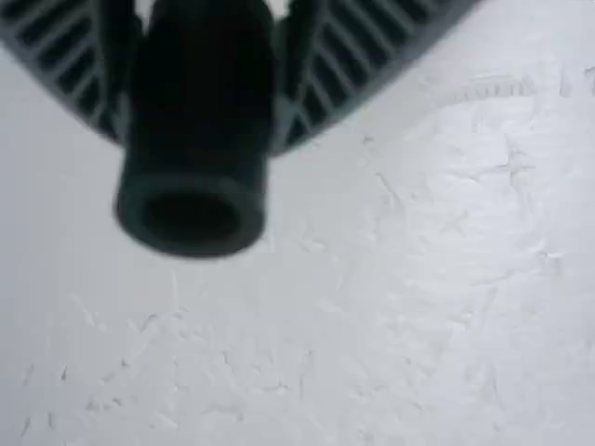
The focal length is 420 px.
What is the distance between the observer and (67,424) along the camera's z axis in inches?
11.15

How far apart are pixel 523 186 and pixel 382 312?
112 millimetres

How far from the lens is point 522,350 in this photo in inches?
9.76

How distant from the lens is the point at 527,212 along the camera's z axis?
0.25 metres

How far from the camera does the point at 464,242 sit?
0.25 metres

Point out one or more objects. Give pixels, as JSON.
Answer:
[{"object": "sleeve", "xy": [192, 186]}]

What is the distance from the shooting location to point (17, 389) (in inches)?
11.38

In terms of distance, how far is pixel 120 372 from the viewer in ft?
0.92

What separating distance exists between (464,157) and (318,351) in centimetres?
14.8

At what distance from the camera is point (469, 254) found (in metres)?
0.25

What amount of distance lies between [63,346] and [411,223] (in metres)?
0.24

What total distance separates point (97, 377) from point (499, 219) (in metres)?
0.28

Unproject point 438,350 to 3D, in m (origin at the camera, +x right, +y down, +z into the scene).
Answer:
(0.088, 0.081, 0.254)

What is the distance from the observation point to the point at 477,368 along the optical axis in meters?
0.25

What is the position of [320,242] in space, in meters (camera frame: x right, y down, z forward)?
(0.018, 0.017, 0.266)
